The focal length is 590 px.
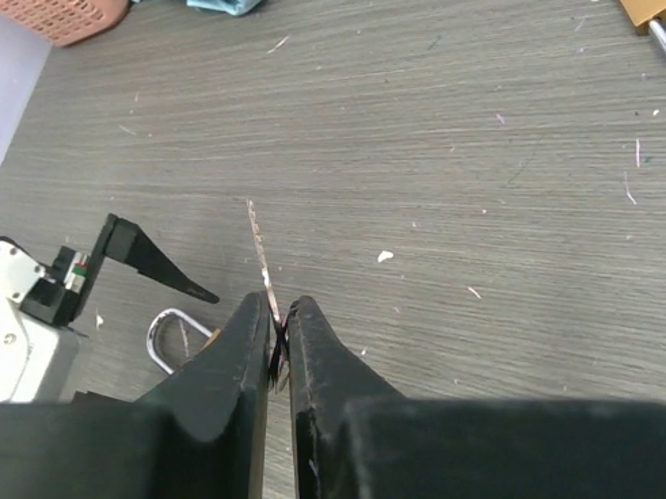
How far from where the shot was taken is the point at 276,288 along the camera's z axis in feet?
1.376

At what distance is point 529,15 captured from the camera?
0.389m

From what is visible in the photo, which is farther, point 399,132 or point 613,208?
point 399,132

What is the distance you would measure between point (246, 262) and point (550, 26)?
0.262m

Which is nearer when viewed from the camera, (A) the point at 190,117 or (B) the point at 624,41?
(B) the point at 624,41

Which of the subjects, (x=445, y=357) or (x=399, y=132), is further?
(x=399, y=132)

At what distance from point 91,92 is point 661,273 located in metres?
0.607

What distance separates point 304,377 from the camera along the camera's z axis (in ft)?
0.300

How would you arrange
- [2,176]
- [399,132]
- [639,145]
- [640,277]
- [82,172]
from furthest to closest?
[2,176], [82,172], [399,132], [639,145], [640,277]

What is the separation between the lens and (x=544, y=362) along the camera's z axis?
312 mm

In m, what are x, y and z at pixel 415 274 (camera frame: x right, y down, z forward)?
(0.050, 0.015, 0.367)

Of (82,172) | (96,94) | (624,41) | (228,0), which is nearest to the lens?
(624,41)

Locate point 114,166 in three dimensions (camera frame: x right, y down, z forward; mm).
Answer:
(-224, -86, 584)

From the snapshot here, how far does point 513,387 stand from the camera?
0.315 m

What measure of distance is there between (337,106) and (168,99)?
21.3cm

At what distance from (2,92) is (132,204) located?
0.423 meters

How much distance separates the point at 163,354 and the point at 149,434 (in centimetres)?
44.6

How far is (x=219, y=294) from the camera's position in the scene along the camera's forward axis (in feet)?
1.464

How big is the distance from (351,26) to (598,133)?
0.222 m

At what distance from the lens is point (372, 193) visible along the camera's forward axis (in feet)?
1.329

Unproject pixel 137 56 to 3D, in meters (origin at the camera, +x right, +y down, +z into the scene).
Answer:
(-0.219, -0.216, 0.636)

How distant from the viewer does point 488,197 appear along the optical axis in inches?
14.16

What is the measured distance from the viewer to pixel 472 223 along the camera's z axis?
14.16 inches
